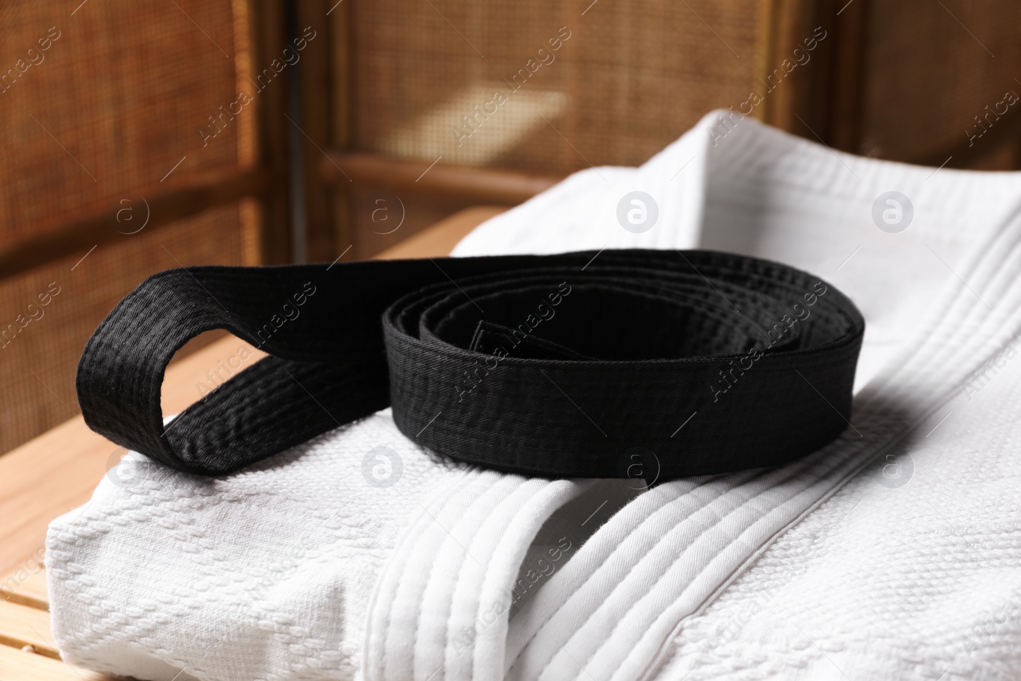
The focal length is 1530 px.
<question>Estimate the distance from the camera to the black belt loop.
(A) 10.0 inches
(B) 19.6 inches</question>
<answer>(B) 19.6 inches</answer>
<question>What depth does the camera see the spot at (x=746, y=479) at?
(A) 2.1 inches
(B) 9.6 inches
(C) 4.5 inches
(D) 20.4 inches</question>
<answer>(D) 20.4 inches</answer>
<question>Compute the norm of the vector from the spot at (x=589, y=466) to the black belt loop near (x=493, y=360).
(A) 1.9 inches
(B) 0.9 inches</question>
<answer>(A) 1.9 inches</answer>
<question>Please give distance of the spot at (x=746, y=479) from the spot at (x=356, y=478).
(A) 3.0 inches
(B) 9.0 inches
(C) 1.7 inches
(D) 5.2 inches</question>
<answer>(D) 5.2 inches</answer>
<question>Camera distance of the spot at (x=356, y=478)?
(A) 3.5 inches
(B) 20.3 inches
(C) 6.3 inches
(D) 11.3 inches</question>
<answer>(B) 20.3 inches</answer>
